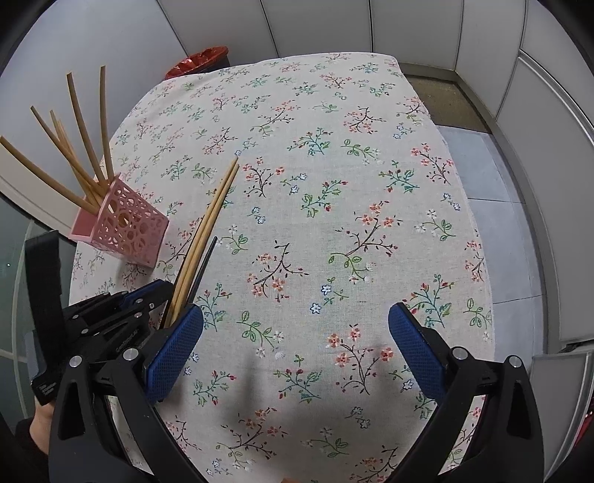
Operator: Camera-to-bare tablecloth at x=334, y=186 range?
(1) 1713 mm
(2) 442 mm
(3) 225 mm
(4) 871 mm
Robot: 3
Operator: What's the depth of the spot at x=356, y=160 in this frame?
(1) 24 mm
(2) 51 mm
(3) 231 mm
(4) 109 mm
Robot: 3
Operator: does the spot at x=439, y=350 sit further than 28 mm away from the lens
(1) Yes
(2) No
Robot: 1
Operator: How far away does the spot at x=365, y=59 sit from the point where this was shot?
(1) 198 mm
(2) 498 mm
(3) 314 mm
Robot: 3
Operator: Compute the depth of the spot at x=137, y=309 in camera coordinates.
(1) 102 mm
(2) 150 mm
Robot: 2
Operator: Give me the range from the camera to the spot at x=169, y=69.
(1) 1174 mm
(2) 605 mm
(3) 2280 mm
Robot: 2
